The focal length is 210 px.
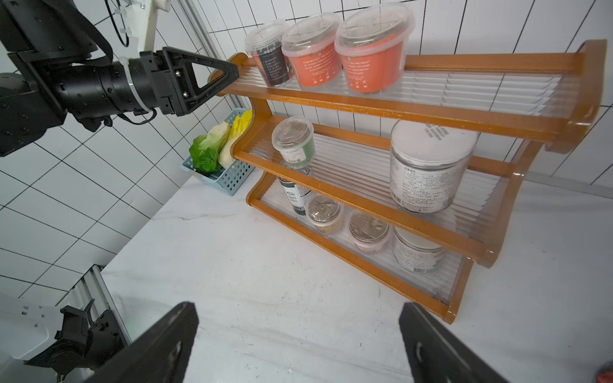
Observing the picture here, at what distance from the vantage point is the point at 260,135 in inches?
20.59

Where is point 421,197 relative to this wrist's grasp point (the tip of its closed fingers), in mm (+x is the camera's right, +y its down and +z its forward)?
(154, -44, 172)

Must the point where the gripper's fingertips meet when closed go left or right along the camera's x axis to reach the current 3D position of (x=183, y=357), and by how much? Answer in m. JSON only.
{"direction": "left", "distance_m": 0.046}

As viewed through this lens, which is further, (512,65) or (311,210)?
(311,210)

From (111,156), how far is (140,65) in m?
0.539

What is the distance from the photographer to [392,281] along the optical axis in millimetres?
383

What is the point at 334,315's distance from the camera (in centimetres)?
39.6

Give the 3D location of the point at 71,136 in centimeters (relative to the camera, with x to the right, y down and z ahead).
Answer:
(-59.7, -13.5, 56.3)

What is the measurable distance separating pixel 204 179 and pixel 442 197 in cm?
59.3

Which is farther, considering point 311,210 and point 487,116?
point 311,210

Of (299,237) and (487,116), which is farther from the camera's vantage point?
(299,237)

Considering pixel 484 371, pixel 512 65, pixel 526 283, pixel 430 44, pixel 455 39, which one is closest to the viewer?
pixel 484 371

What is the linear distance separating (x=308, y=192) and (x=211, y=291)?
315 mm

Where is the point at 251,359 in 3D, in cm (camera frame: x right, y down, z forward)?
(-8.5, 29.0, 39.7)

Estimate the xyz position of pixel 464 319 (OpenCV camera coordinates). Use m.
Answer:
(0.265, 0.189, 0.339)

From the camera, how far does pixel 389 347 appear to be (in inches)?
13.65

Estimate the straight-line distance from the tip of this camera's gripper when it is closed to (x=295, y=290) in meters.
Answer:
0.377

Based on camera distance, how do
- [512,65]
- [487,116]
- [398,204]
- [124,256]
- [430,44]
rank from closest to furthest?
[487,116], [512,65], [398,204], [430,44], [124,256]

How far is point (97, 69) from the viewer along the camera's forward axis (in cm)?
24.4

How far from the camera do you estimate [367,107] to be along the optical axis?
0.240m

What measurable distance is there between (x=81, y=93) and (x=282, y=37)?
0.246 meters

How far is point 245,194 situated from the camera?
25.86 inches

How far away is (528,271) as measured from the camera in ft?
1.140

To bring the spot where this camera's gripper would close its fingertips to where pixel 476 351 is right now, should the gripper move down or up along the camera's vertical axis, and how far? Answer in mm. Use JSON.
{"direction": "down", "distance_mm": 168}

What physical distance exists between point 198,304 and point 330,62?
530mm

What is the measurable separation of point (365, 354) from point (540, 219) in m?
0.383

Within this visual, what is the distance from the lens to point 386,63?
218 mm
